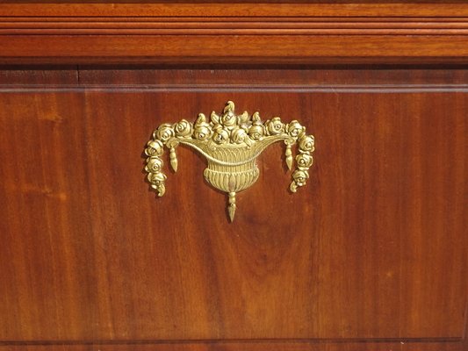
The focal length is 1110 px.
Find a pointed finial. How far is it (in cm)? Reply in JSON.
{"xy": [232, 206], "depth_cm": 113.1}
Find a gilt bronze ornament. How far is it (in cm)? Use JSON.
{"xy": [229, 150], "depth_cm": 110.6}
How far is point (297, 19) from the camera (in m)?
1.02
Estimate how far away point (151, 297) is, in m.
1.18
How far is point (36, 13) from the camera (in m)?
1.02
